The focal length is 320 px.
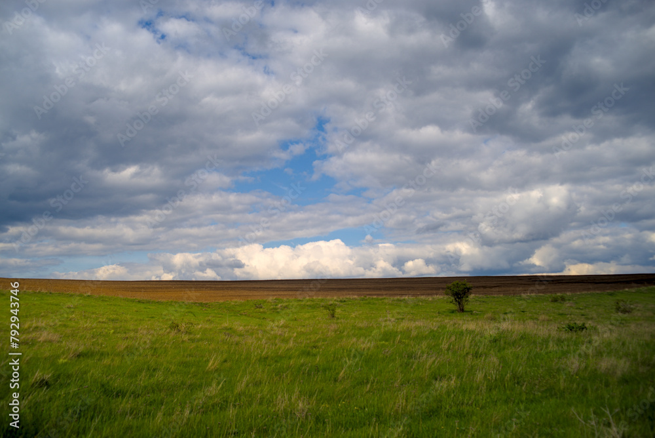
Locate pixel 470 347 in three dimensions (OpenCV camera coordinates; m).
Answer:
(4.96, 4.46, 11.13)

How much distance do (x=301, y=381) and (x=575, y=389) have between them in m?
6.07

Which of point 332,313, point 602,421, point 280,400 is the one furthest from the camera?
point 332,313

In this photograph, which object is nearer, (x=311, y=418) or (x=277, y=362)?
(x=311, y=418)

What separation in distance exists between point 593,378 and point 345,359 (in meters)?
6.15

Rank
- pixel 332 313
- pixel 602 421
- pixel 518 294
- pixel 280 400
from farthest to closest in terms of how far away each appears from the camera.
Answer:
pixel 518 294 > pixel 332 313 > pixel 280 400 > pixel 602 421

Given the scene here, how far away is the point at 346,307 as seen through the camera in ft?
142

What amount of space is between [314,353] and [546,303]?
152 ft

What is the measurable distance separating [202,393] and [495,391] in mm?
6447

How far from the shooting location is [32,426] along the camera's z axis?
524 centimetres

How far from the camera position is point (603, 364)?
25.4 ft

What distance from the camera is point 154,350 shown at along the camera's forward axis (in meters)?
11.4

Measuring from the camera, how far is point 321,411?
20.4ft

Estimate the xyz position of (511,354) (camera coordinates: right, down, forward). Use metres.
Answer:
(5.78, 4.24, 10.07)

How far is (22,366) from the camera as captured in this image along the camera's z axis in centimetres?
787

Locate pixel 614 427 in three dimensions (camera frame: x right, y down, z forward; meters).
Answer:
(3.93, 2.86, 4.40)

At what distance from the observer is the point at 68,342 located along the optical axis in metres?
11.7

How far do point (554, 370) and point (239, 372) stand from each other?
816 cm

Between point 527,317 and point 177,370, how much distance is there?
30.8m

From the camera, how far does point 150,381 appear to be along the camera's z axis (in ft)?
25.6

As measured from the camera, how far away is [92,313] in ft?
85.8

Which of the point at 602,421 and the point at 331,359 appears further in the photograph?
the point at 331,359

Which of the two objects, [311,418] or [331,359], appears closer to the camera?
[311,418]
